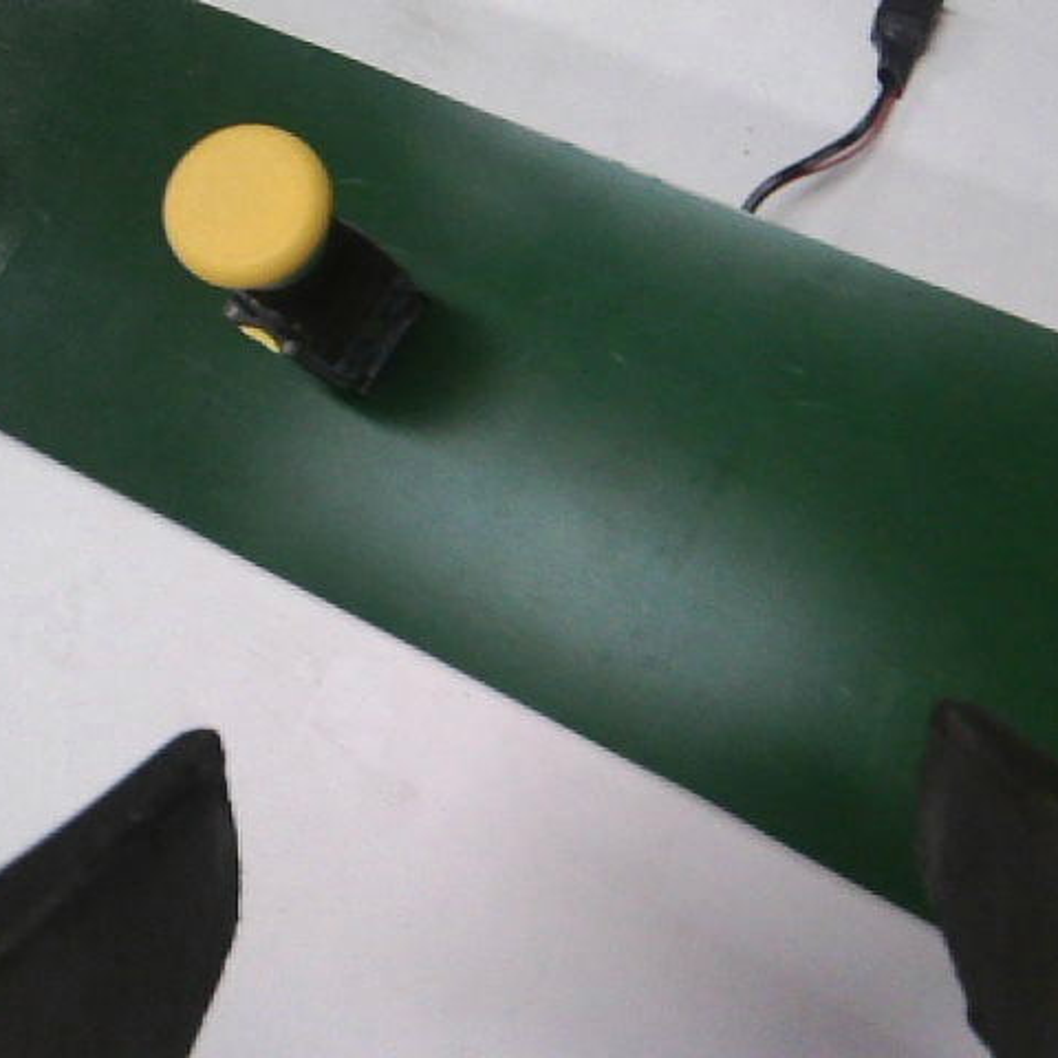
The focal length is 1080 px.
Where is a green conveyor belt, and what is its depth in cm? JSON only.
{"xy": [708, 483], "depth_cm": 28.8}
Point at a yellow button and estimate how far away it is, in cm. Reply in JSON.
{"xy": [247, 203], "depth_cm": 24.1}
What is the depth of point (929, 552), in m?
0.276
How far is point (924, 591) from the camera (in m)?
0.274
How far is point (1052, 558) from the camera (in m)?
0.271
